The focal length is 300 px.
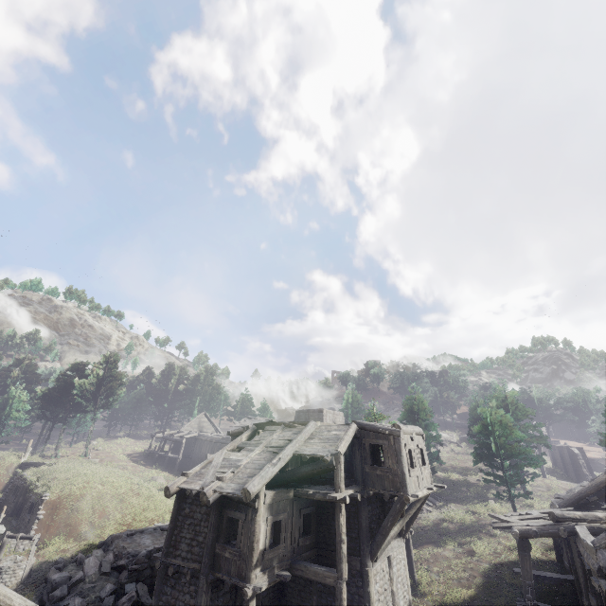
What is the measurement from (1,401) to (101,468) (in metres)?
31.1

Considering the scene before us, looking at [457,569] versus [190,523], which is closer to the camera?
[190,523]

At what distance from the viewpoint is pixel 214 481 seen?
13875 millimetres

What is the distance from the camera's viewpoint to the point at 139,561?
1755cm

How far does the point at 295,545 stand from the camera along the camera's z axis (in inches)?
537

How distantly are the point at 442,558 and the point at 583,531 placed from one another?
37.2 ft

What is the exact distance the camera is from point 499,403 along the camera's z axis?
36.5 meters

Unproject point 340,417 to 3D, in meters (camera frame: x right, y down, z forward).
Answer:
(5.04, 15.37, 40.81)

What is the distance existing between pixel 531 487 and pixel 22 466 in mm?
56993

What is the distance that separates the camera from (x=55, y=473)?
24438 mm

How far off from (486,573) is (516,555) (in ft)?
12.1

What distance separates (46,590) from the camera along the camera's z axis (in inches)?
631

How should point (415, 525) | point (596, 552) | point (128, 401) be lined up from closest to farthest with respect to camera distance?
point (596, 552) → point (415, 525) → point (128, 401)

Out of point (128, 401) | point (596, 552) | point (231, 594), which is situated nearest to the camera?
point (596, 552)

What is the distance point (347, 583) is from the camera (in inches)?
536

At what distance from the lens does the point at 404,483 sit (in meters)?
13.9

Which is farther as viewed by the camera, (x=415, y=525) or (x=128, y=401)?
(x=128, y=401)

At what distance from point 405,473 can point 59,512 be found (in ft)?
78.9

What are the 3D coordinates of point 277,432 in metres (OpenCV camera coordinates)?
(-1.45, 7.49, 17.56)

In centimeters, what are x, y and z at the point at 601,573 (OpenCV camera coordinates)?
(945, 855, 959)

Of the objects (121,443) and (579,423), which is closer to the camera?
(121,443)

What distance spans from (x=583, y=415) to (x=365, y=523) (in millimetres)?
82891

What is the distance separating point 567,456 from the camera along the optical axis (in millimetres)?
43781
